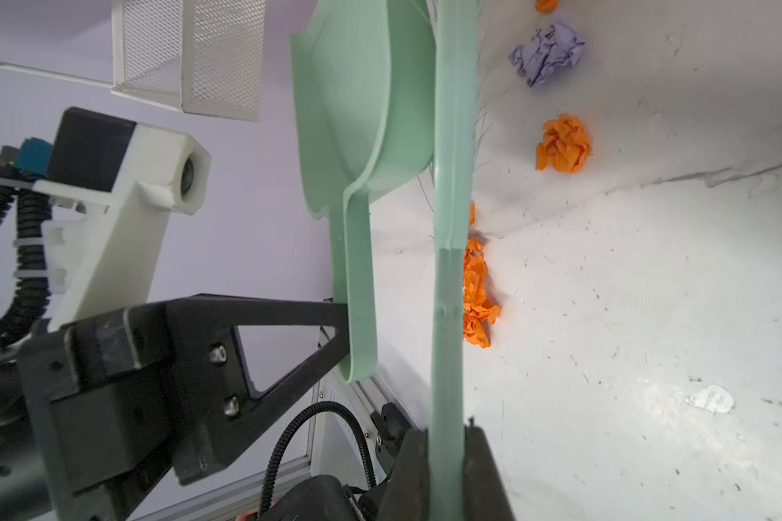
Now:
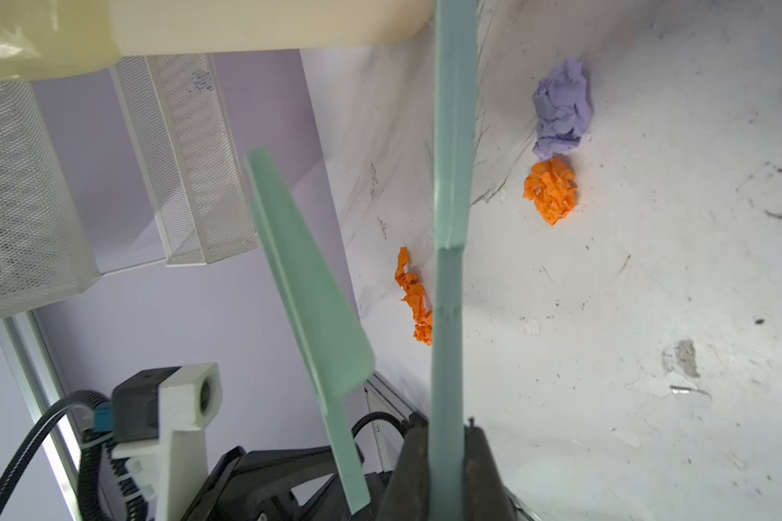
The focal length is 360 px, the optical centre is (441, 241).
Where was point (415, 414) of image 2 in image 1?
[390, 404]
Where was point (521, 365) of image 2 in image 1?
[645, 441]
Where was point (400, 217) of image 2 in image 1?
[482, 164]
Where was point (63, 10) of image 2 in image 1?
out of view
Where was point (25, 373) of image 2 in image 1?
out of view
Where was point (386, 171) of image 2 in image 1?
[486, 93]
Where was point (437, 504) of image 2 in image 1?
on the gripper
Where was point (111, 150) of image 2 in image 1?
out of view
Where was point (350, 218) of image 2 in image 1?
hidden
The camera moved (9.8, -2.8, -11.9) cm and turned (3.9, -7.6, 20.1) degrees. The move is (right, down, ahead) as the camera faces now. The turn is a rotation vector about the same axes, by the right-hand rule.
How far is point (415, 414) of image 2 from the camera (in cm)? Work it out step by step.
Match in image 1: (390, 404)
Lens distortion: small, but non-square pixels can throw off triangulation
Depth ≈ 50.4 cm
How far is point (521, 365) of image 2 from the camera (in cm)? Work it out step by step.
Match in image 1: (645, 441)
Lens distortion: small, but non-square pixels can throw off triangulation
Depth ≈ 28.6 cm
